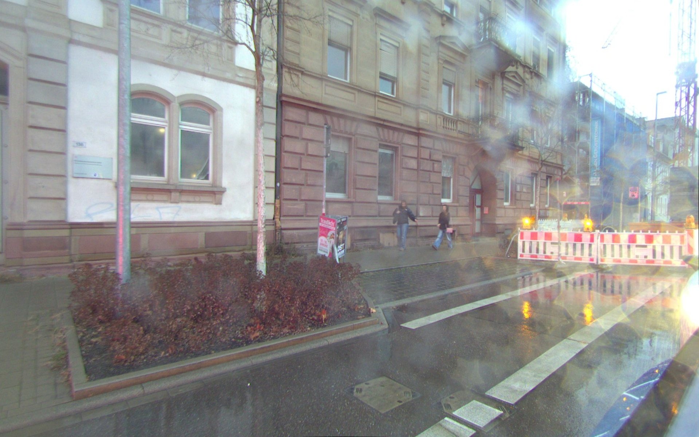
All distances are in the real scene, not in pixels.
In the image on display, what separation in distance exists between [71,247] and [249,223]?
381 centimetres

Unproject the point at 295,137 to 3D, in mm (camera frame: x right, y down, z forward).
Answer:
(-1422, -2118, 10322)

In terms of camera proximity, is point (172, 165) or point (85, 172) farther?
point (172, 165)

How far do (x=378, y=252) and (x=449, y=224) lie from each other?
3.25 meters

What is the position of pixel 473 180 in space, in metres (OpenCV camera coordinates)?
(6.29, -1.58, 17.70)

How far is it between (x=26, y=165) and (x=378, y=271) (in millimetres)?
7343

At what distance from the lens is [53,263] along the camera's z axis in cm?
692

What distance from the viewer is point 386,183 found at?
1302 cm

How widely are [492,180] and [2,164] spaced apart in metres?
17.7

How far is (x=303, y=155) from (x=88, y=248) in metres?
5.60

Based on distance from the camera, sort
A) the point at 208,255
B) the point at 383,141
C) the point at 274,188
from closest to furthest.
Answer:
the point at 208,255 → the point at 274,188 → the point at 383,141

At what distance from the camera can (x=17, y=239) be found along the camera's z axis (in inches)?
262

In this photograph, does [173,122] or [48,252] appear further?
[173,122]

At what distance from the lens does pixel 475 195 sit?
17.8 meters

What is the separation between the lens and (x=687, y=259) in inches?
395

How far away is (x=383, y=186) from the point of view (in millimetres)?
13020

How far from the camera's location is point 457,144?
15399 mm

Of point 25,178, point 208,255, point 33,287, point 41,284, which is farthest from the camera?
point 208,255

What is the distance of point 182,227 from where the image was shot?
8.50 metres

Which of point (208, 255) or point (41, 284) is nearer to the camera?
point (41, 284)

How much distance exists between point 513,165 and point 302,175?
42.8 ft

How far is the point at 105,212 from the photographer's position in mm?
7435

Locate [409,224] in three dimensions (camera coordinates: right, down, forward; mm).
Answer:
(2155, 332, 12159)
